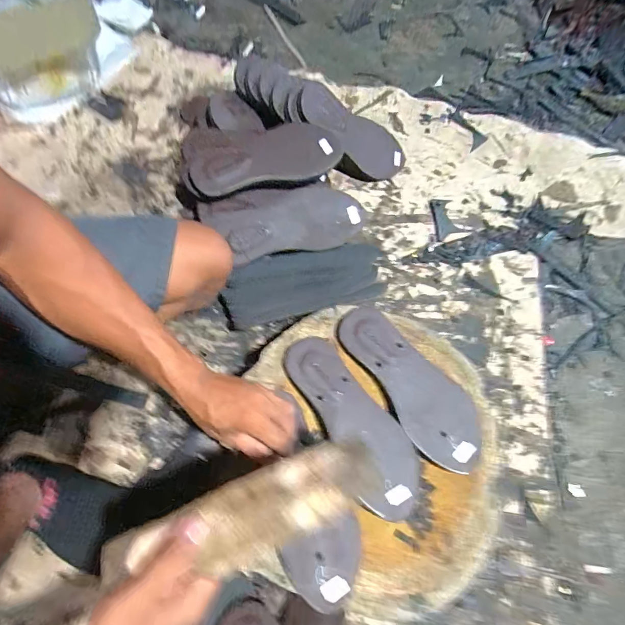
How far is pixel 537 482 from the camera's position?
0.538m

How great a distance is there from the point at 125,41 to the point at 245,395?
903mm

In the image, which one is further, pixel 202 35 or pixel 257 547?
pixel 202 35

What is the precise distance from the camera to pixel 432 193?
74.5 cm

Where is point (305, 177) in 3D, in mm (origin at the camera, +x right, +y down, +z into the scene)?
(-15, -213, 599)

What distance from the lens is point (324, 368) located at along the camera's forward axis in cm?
47.2

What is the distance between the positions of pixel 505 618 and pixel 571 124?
95.5 centimetres

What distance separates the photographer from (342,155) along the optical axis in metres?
0.645

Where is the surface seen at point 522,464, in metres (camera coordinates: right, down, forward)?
(0.303, 0.225, 0.545)

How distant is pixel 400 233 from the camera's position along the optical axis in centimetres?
68.8

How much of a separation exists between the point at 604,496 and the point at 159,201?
2.778 feet

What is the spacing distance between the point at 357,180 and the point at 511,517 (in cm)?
61.0

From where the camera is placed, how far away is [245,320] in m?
0.569

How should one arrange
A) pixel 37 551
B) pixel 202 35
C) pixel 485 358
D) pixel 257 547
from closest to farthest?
pixel 257 547 → pixel 37 551 → pixel 485 358 → pixel 202 35

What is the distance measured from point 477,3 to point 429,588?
131.6 cm

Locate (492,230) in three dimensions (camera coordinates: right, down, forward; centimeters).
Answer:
(33.1, -14.9, 73.1)

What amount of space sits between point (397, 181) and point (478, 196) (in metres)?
0.156

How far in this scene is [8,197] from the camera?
266mm

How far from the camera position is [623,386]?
2.045 feet

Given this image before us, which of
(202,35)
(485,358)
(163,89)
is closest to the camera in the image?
(485,358)

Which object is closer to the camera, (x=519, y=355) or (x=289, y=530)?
(x=289, y=530)

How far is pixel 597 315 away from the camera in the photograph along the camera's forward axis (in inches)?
26.66

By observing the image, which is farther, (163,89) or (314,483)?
(163,89)
